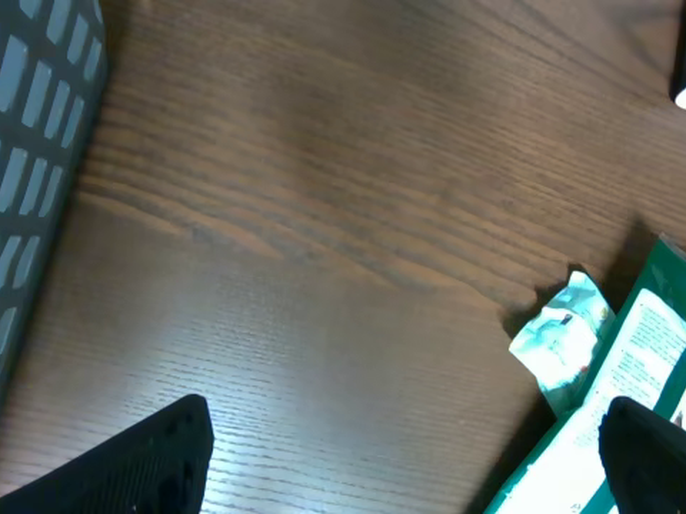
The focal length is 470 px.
How far in the gripper's pointing direction does the package at pixel (682,344) lie beyond the fingertips in metres? Return JSON.
Answer:
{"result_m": 0.195}
Say whether the package at pixel (682,344) is left of the gripper. Return JSON.
Answer:
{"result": false}
